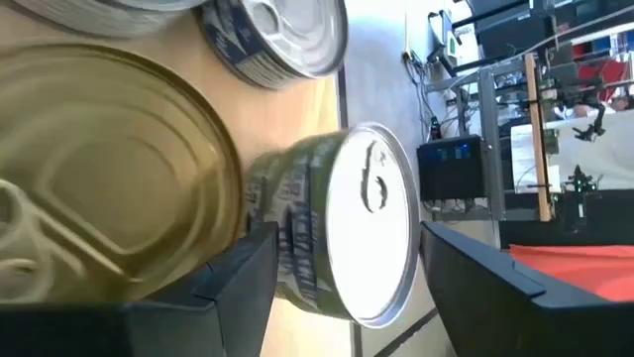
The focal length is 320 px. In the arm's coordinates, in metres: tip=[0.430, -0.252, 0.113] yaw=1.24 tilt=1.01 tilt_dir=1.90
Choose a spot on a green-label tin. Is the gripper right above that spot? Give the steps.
Green-label tin: at (342, 238)
Where the gripper would land: (334, 234)
Error right in the image ≈ 0.006 m
Error up in the image ≈ -0.001 m
Image right, in the arm's axes = (cos(yaw), sin(yaw)) = (cos(1.24), sin(1.24)) = (0.325, 0.946)
Image up, in the arm's axes = (-sin(yaw), cos(yaw)) = (-0.946, 0.325)
Move = error right * image right + error up * image up = 0.006 * (0.325, 0.946) + (-0.001) * (-0.946, 0.325) = (0.003, 0.005) m
Target = tip + move = (0.430, -0.252) + (0.003, 0.005) = (0.433, -0.247) m
Length of the move = sqrt(0.003^2 + 0.005^2) = 0.006 m
Lined up (within 0.02 m)? 0.006 < 0.02, so yes
